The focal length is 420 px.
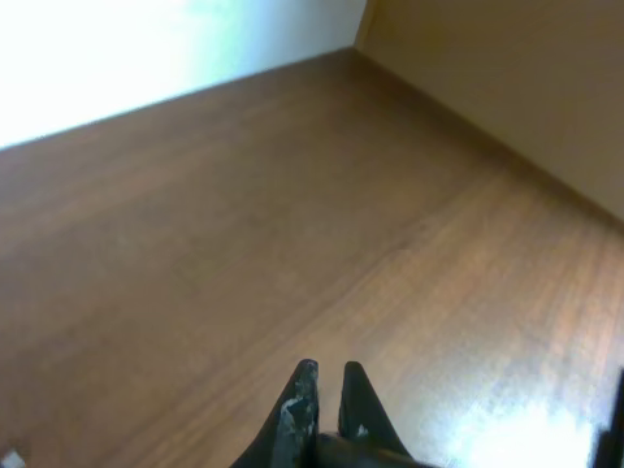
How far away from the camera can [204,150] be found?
0.61 metres

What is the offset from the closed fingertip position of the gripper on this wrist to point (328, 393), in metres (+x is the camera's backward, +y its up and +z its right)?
(-0.318, -0.122, 0.012)

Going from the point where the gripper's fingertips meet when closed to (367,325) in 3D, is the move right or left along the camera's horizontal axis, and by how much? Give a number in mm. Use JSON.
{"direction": "right", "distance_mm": 58}

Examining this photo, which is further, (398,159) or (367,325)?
(398,159)

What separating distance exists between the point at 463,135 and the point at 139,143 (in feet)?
1.94

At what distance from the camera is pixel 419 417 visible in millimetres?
418

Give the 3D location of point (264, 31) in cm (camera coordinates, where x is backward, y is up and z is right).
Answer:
(-72.9, 34.7, -8.0)

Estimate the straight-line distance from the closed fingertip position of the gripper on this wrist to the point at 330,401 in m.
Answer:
0.34

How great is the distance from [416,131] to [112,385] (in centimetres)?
64.6

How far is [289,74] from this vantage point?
81.2 cm

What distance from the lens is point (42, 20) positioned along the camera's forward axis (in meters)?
0.47

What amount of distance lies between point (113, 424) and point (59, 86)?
0.40 m

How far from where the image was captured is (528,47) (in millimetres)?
744

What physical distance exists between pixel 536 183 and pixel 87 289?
0.75 meters

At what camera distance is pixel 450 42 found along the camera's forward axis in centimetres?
83.6

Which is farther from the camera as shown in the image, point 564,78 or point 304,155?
point 564,78

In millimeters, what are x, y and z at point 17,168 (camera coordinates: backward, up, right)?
(-508, 76, -341)

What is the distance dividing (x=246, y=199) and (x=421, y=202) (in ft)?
0.89

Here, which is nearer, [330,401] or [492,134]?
[330,401]

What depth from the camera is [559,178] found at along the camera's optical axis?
809mm

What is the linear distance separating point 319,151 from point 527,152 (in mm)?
455

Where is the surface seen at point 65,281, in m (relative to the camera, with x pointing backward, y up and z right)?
(-0.429, -0.047, -0.242)

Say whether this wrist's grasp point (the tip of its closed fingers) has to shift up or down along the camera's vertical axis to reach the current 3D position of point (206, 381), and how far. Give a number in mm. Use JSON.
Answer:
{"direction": "down", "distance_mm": 102}

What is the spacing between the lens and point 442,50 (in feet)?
2.80

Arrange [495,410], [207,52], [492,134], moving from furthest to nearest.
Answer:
[492,134], [207,52], [495,410]

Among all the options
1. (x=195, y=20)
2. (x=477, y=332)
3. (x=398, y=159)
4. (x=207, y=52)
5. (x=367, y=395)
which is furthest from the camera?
(x=398, y=159)

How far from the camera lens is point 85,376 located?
0.38 m
